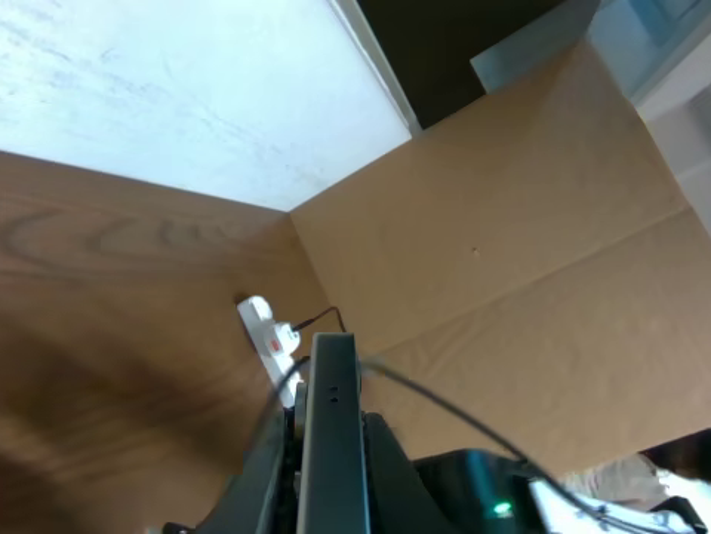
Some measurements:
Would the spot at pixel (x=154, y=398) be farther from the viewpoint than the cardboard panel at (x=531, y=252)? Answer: no
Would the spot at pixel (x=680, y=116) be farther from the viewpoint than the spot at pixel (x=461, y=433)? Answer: yes
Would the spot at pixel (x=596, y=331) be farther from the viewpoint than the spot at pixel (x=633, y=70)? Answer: no
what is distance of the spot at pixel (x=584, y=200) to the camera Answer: It's 101.3 centimetres away.
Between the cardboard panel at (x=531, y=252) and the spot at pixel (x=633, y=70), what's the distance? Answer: Just about 187.1 centimetres.
